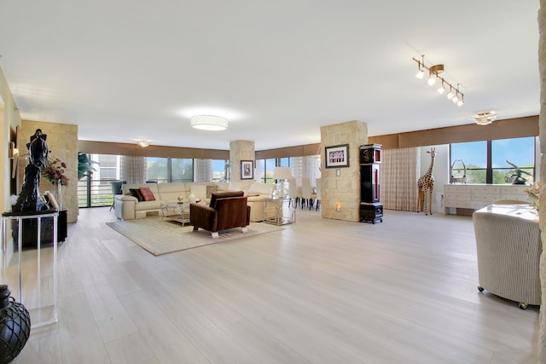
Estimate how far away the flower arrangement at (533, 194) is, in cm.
269.3
